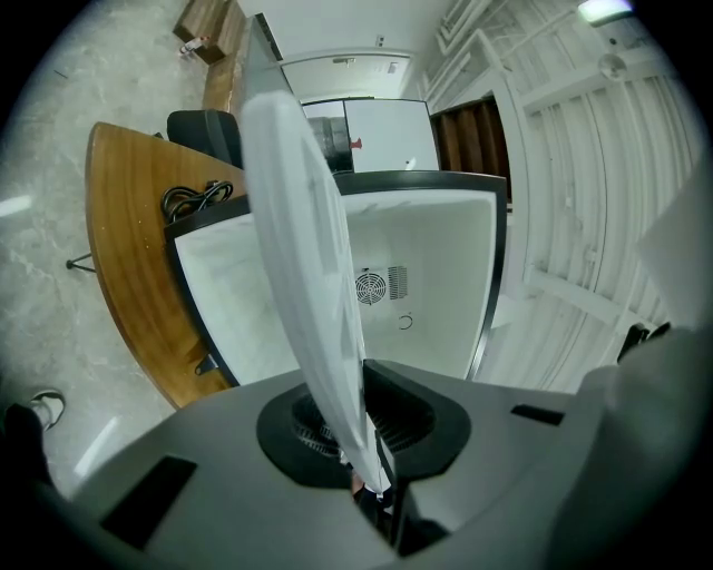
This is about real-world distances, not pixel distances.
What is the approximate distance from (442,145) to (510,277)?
1752mm

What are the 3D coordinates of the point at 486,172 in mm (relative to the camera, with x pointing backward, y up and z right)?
(-1430, 1271, 1472)

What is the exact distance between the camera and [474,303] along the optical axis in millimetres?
219

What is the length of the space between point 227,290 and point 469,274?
372 mm

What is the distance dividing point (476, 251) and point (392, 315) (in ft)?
0.89

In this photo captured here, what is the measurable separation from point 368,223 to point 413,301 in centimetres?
22.5

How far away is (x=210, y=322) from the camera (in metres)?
0.20

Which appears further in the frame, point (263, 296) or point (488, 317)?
point (263, 296)

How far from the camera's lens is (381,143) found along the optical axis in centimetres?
135.8

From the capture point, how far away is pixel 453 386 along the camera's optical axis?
0.07 m

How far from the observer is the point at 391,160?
4.652ft

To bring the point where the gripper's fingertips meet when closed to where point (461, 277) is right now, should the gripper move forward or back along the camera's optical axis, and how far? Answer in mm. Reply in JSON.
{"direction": "forward", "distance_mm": 131}

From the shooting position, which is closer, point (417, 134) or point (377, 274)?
point (377, 274)

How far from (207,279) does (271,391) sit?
8.63 inches

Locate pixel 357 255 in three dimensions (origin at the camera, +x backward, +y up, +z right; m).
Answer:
(-0.368, 0.061, 0.000)

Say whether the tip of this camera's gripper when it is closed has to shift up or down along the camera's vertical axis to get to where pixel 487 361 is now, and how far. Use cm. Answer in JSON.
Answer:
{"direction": "down", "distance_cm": 99.4}

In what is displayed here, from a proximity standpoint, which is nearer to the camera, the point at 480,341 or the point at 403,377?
the point at 403,377

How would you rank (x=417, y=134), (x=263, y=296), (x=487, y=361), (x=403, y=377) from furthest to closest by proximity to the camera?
(x=487, y=361)
(x=417, y=134)
(x=263, y=296)
(x=403, y=377)

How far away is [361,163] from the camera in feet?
4.69

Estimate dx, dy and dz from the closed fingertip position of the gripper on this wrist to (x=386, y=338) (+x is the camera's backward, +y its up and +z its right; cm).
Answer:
(-34.1, -10.3, 7.2)

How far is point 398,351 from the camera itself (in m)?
0.43

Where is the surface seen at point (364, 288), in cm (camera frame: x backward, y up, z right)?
(-39.6, -1.4, 1.8)

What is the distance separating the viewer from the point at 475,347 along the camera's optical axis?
226 mm

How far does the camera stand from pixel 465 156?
1516 mm

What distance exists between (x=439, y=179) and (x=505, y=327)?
218.4 cm

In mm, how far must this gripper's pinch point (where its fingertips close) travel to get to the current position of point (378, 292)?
297

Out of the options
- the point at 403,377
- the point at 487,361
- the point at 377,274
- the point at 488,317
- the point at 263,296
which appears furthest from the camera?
the point at 487,361
